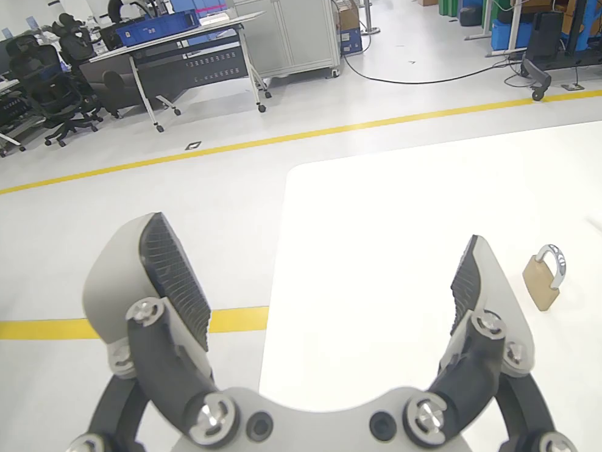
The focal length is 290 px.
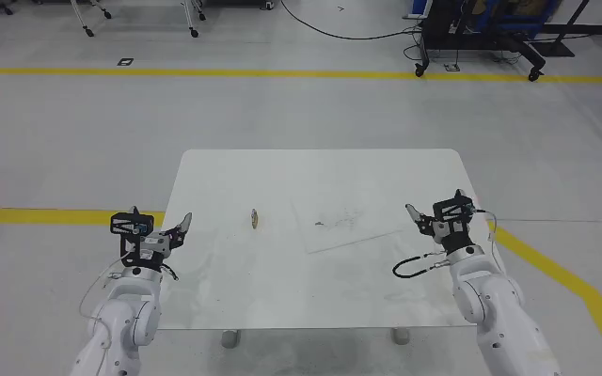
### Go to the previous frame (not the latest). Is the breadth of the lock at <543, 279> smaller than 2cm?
no

